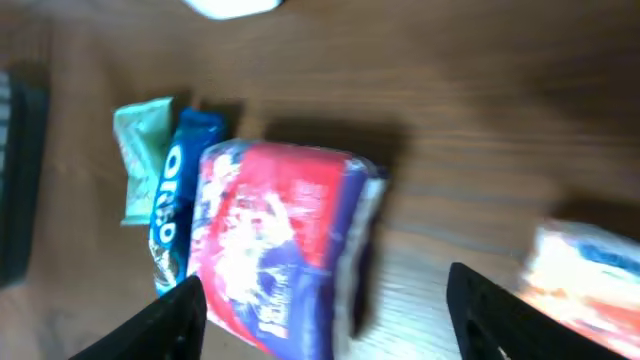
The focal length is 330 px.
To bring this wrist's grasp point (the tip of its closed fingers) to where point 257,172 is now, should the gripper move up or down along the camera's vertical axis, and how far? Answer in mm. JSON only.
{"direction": "up", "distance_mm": 39}

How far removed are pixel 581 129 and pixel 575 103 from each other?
0.014 meters

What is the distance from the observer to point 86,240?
419 mm

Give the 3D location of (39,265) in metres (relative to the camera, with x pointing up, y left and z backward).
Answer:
(-0.132, 0.422, -0.488)

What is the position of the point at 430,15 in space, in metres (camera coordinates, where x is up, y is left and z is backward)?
(0.105, -0.073, -0.207)

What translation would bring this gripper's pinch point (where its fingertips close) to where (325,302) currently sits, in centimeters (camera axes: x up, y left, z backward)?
(-3.6, -0.5, -9.2)

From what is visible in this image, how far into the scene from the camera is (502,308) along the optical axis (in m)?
0.069

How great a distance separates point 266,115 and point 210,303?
5.95 inches

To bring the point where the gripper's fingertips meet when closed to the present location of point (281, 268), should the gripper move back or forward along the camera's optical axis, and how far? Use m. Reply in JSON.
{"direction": "forward", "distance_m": 0.098}

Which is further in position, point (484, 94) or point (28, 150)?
point (28, 150)

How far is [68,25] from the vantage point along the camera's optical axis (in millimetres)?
464

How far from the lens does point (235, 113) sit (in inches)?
11.45

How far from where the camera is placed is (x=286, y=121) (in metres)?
0.262

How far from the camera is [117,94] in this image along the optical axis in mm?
392

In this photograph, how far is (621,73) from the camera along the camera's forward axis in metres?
0.159

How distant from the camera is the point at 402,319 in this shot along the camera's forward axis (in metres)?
0.210

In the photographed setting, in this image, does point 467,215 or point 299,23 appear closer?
point 467,215

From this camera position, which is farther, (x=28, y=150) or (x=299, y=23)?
(x=28, y=150)

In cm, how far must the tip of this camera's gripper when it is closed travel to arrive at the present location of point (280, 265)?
10.2

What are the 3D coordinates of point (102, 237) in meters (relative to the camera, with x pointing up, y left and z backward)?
(-0.073, 0.266, -0.399)

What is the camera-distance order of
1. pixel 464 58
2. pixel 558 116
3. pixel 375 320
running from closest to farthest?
pixel 558 116 → pixel 464 58 → pixel 375 320

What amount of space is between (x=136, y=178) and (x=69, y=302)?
26.0 centimetres

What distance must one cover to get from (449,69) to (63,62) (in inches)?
21.08

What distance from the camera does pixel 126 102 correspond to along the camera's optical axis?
0.381m

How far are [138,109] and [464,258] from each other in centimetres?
30.6

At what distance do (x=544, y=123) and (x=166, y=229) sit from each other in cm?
27.4

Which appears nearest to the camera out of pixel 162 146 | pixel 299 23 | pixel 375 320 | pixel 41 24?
pixel 375 320
